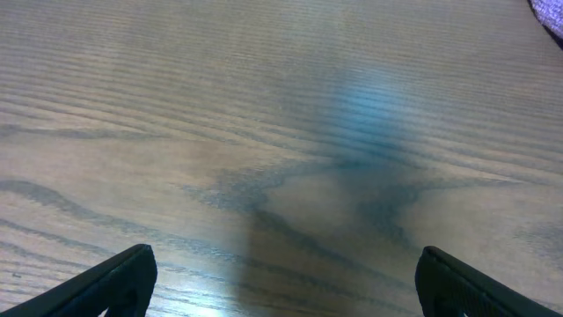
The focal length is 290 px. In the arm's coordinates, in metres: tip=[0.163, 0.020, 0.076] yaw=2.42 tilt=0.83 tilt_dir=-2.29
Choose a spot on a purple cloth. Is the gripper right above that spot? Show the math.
Purple cloth: pixel (544, 14)
Going straight down, the gripper lands at: (283, 265)
Error right in the image ≈ 0.221 m
Error up in the image ≈ 0.200 m
Image right, in the arm's axes = (cos(yaw), sin(yaw)) = (cos(2.42), sin(2.42)) = (-0.751, 0.661)
Image up, in the arm's axes = (-sin(yaw), cos(yaw)) = (-0.661, -0.751)
Move = error right × image right + error up × image up = 0.221 × (-0.751, 0.661) + 0.200 × (-0.661, -0.751) = (-0.298, -0.004) m
New position = tip + move = (0.163, 0.020) + (-0.298, -0.004) = (-0.135, 0.016) m
Length of the move = √((-0.298)² + (-0.004)²) = 0.298 m
Lined up (within 0.02 m)? 0.298 ≥ 0.02, so no
